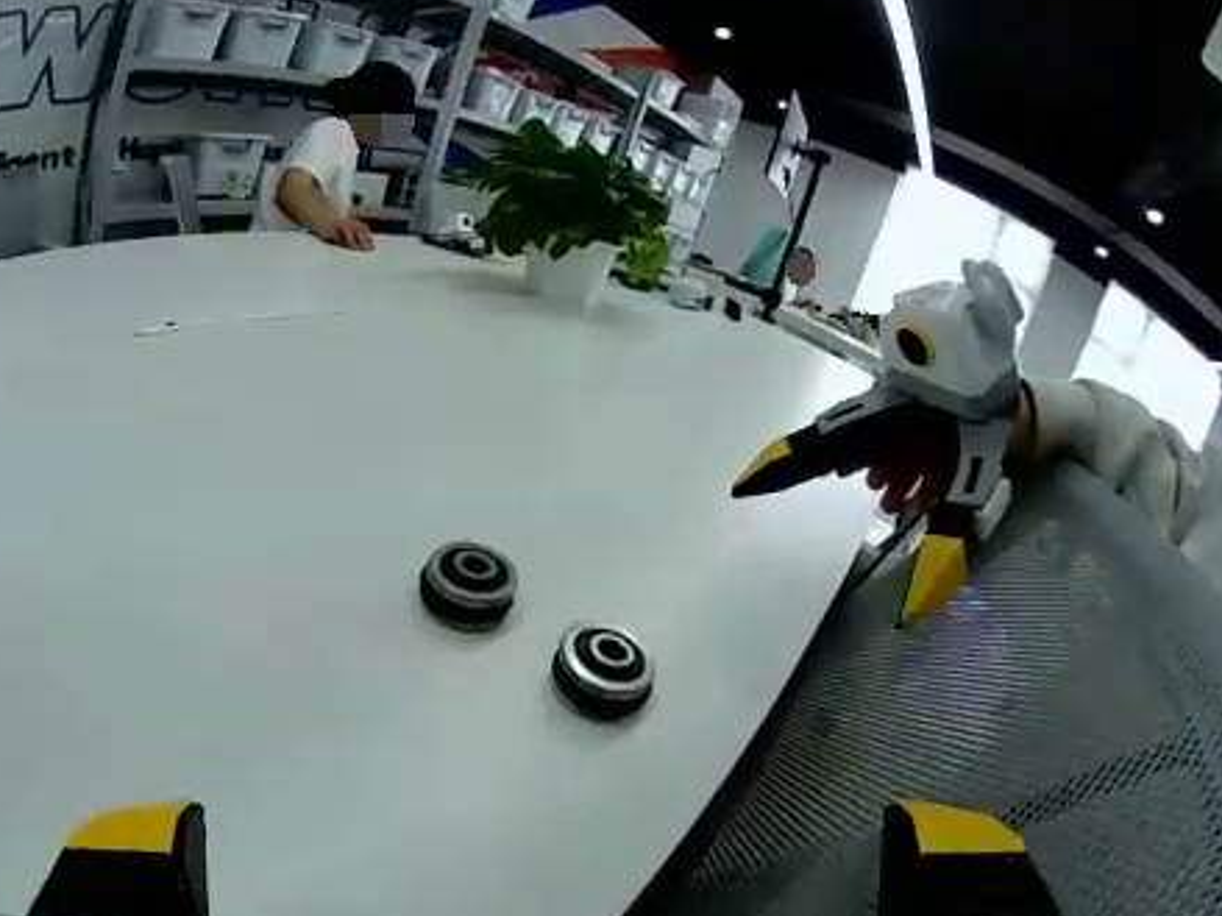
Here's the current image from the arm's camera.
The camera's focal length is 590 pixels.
For the potted plant at (569, 207) and the small metal wheel at (463, 583), whose distance to the camera is larger?
The potted plant
How wide is the small metal wheel at (463, 583) from the gripper's point of view? No need to be exact. Spell it out.
Four centimetres
How distant is the small metal wheel at (463, 583) from the potted plant at (569, 207)? No need to be exact. Spell it out.
Seventy-eight centimetres
